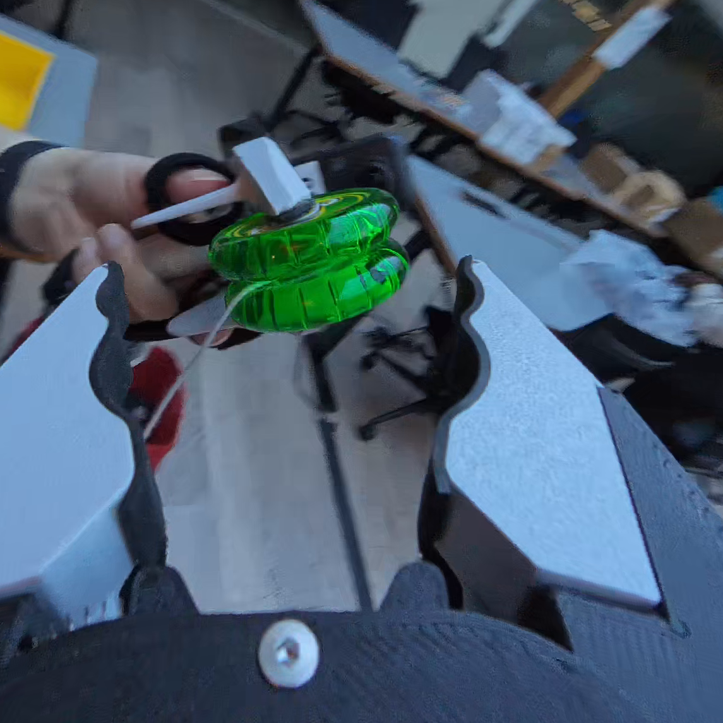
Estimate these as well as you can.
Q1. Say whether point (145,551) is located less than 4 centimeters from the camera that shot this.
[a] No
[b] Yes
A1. [a] No

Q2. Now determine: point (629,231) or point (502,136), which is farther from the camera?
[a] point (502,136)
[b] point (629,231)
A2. [b] point (629,231)

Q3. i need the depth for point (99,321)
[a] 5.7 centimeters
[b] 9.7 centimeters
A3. [b] 9.7 centimeters

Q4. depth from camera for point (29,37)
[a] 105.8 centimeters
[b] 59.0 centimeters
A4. [a] 105.8 centimeters

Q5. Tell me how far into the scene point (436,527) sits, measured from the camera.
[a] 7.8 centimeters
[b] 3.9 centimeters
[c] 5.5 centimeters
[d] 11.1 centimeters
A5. [a] 7.8 centimeters

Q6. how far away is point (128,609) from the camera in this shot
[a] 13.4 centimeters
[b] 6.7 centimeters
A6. [b] 6.7 centimeters

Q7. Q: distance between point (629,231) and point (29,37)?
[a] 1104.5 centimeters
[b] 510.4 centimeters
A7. [b] 510.4 centimeters

